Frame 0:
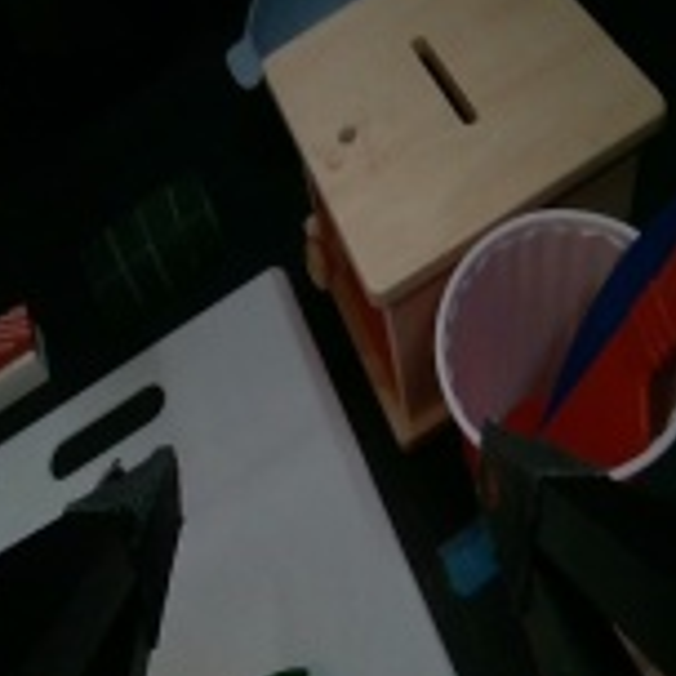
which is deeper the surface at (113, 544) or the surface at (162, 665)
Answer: the surface at (162, 665)
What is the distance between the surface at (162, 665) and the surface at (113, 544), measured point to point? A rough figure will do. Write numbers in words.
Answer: thirty-two centimetres
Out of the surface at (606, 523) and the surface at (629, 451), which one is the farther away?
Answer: the surface at (629, 451)
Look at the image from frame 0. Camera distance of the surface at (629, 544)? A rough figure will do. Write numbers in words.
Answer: nine centimetres
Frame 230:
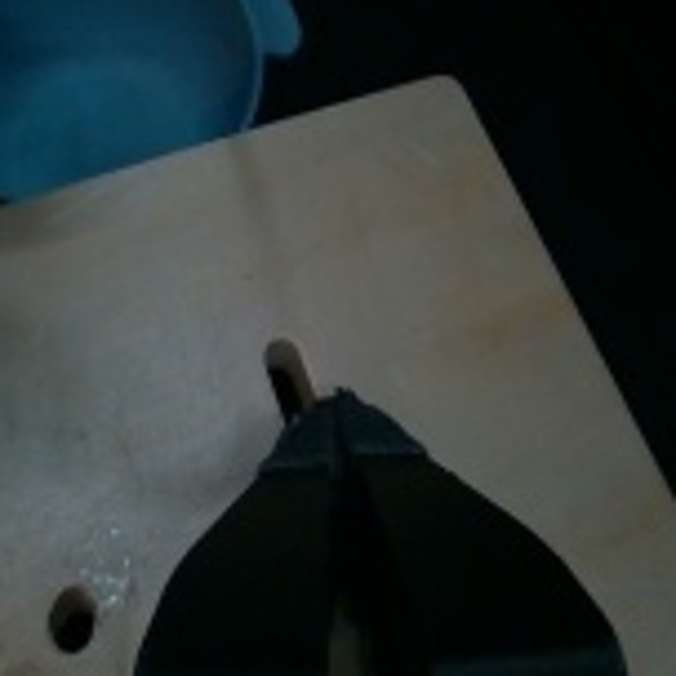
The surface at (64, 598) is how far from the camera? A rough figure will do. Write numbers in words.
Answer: twelve centimetres
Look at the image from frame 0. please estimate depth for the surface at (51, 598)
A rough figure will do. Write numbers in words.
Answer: eight centimetres
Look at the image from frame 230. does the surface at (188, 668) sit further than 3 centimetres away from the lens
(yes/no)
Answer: yes
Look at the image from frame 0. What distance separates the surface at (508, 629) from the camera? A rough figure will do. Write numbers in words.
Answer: thirty-six centimetres
